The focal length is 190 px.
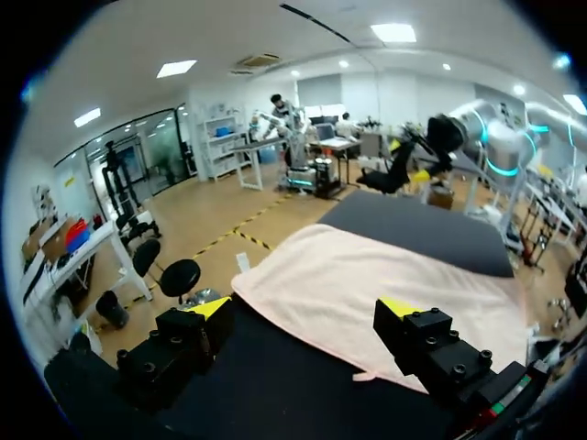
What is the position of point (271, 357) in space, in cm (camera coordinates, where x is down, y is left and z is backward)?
(21.8, 4.8, -26.9)

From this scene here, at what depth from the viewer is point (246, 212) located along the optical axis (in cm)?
227.8

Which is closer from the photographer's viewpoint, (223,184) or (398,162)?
(398,162)

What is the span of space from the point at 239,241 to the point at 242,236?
75 millimetres

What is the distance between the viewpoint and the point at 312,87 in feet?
12.028

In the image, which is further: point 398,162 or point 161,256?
point 161,256

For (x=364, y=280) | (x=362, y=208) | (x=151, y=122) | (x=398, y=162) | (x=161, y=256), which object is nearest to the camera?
(x=364, y=280)

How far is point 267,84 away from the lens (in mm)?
3422

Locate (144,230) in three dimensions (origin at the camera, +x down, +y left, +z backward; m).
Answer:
(0.043, 1.793, -1.698)

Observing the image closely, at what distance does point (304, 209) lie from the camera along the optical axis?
86.42 inches

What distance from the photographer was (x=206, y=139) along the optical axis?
3.012m

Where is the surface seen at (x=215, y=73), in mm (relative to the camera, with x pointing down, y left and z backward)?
(-2691, 1491, -2373)

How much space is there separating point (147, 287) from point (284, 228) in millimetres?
1426

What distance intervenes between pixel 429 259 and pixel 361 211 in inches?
11.86

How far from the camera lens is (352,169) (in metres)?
3.193

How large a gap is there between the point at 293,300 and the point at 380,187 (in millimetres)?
1522

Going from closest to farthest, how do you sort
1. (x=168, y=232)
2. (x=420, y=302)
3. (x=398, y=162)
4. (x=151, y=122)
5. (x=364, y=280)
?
(x=420, y=302) → (x=364, y=280) → (x=398, y=162) → (x=168, y=232) → (x=151, y=122)

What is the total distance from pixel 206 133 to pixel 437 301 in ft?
12.385

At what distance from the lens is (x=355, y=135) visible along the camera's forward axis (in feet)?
11.309

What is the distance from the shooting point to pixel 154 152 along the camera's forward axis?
119.28 inches

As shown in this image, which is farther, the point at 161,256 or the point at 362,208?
the point at 161,256

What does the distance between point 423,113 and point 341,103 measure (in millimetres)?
1775

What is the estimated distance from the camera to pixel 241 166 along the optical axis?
12.629ft
